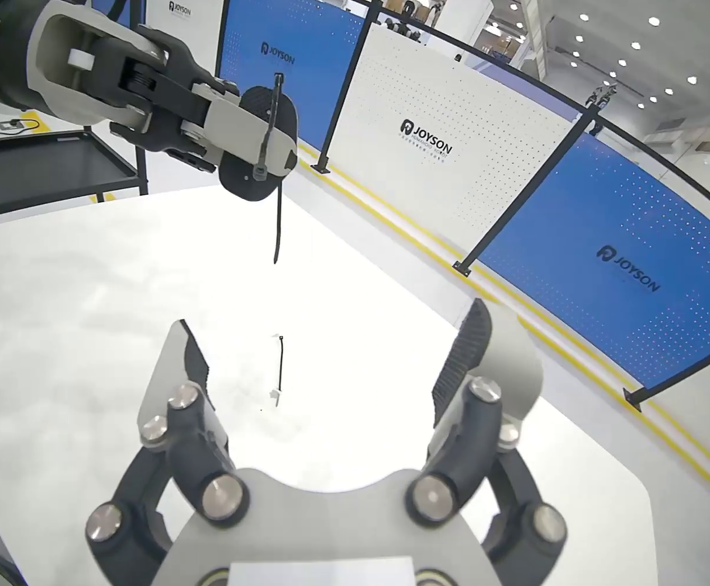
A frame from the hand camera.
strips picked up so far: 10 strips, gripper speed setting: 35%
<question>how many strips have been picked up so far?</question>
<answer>10 strips have been picked up so far.</answer>
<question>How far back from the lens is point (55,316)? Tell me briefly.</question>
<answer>10.6 inches from the camera.</answer>
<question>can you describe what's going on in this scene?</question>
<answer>a gripper with two open fingers is facing a big white table, while a second robot arm at the upper left holds a thin black strip above it. a similar dark strip lies on the table. behind that there are blue and white partition panels with joyson logos, and yellow lines on the floor.</answer>
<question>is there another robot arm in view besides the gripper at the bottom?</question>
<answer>yes, there's another arm reaching in from the upper left.</answer>
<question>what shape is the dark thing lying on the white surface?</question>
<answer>it's a thin, nearly straight strip.</answer>
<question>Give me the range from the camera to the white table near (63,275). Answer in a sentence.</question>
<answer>The depth is 11.8 inches.</answer>
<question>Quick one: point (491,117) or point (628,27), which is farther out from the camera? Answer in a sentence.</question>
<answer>Point (628,27) is farther.</answer>
